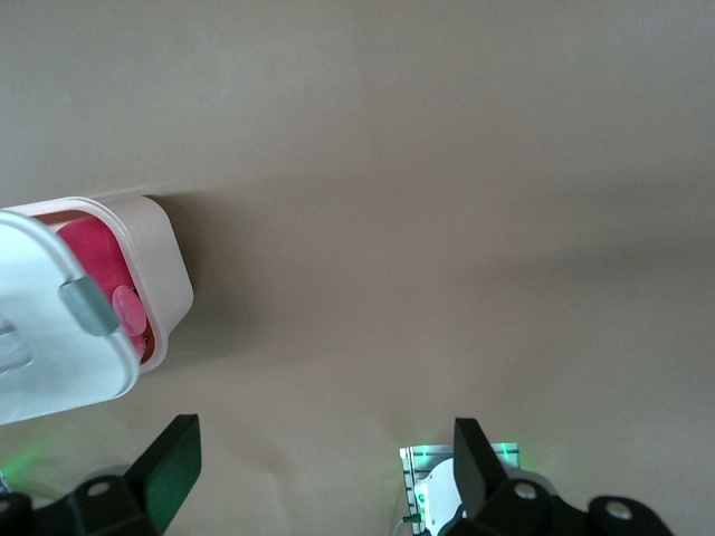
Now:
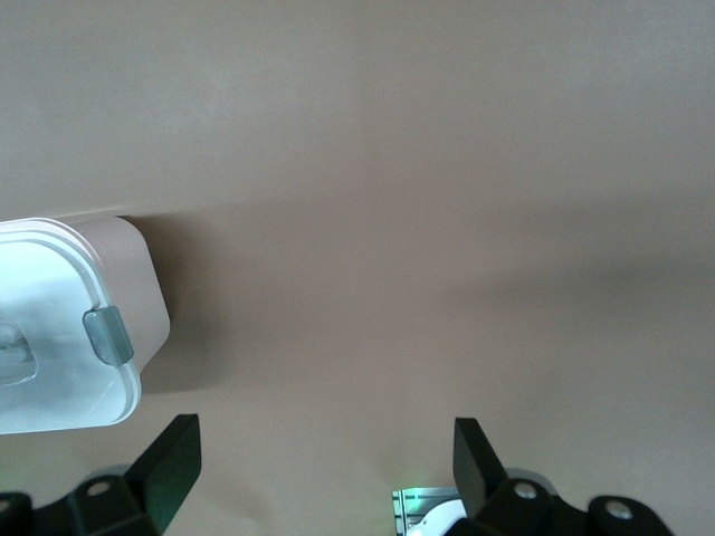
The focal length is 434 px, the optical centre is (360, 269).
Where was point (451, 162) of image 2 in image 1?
[449, 137]
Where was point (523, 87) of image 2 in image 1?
[516, 62]
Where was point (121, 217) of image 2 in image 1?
[146, 196]
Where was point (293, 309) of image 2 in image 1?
[305, 279]
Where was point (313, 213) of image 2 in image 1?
[320, 189]
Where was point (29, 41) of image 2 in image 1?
[60, 37]
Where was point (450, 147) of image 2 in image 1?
[448, 123]
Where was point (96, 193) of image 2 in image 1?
[124, 175]
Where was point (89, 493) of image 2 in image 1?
on the gripper
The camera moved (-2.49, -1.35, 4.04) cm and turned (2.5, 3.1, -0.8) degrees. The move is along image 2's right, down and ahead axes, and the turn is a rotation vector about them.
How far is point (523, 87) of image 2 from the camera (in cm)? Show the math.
In image 1: (516, 62)
Lens distortion: small
Corrected for the turn = (516, 62) rotated by (-2.5, -3.1, 0.8) degrees = (490, 90)
Shift in x = 490 − 523 = -33 px
Pixels from centre = 490 − 360 = 130 px
Depth = (focal length × move right − pixels from centre × move ahead) / shift = (434 × (-2.49) − 130 × 4.04) / (-33) = (-1080.66 − 525.2) / (-33) = -1605.86 / (-33) = 48.7 cm
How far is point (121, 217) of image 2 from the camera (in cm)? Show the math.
In image 1: (146, 196)
Lens distortion: small
Corrected for the turn = (146, 196) rotated by (-2.5, -3.1, 0.8) degrees = (118, 210)
Shift in y = 210 − 217 = -7 px, too small to triangulate
Depth ≈ 57.3 cm
